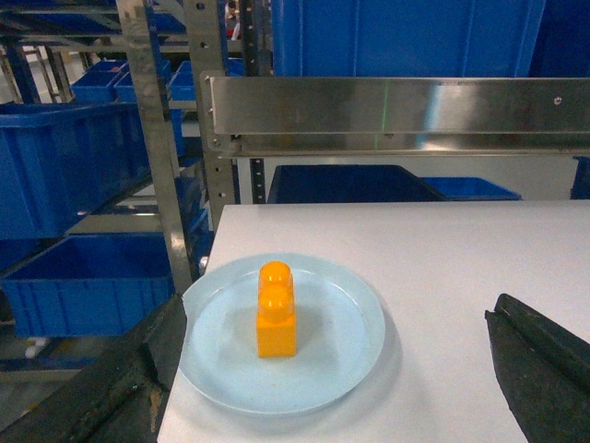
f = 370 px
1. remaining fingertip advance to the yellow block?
0.138 metres.
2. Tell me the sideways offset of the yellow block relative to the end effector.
Left: 0.028 metres.
